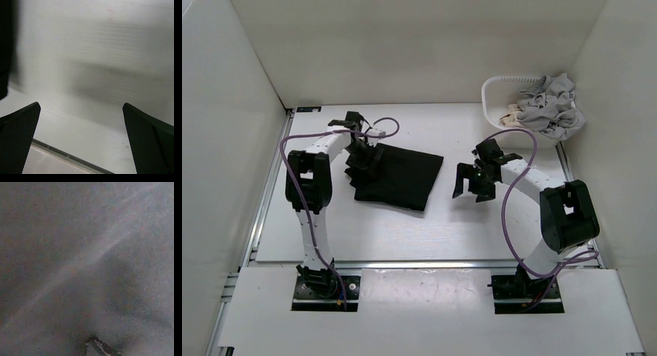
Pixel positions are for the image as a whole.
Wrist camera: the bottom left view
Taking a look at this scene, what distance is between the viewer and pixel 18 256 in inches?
4.46

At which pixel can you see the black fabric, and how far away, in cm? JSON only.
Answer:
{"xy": [24, 229], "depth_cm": 11.0}

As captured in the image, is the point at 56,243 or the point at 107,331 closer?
the point at 56,243

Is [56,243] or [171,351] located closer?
[56,243]

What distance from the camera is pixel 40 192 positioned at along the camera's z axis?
0.346ft

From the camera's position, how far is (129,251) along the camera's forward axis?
12.3 centimetres

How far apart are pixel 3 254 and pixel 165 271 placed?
5.8 cm

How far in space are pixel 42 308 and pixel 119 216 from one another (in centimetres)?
4.3

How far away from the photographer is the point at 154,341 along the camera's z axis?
143mm

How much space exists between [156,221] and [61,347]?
0.200 ft

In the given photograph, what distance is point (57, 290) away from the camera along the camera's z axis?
12.3 cm

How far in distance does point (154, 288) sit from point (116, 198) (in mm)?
38

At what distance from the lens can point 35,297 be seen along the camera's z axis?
4.75 inches

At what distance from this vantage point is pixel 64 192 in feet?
0.350

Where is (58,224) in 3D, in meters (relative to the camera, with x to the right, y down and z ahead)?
(-0.009, -0.014, 0.111)

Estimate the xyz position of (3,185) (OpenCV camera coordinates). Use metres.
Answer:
(-0.026, -0.026, 0.103)

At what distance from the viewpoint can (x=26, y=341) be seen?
0.131 meters
